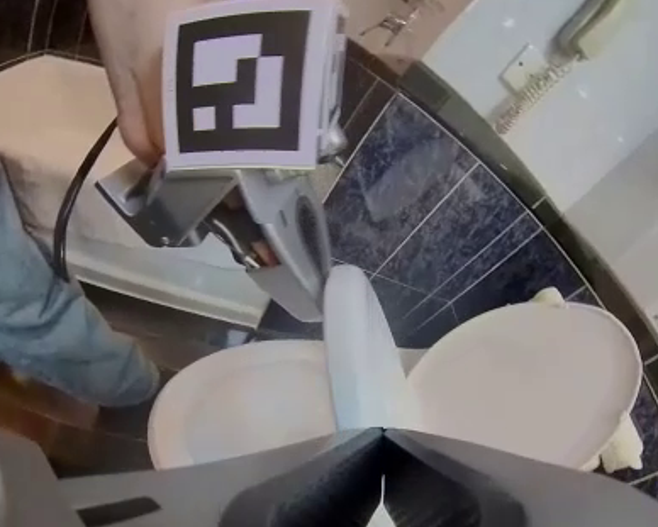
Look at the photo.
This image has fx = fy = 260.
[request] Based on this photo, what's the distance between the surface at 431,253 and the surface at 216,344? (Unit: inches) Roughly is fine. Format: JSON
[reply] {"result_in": 30}
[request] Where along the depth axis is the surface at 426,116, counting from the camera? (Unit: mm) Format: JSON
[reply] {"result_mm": 429}
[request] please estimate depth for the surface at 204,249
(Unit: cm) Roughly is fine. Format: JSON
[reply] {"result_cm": 71}
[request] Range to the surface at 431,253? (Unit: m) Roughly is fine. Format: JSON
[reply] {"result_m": 0.68}
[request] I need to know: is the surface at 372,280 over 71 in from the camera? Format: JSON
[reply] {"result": false}
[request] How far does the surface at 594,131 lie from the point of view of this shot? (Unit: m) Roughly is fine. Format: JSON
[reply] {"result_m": 0.38}
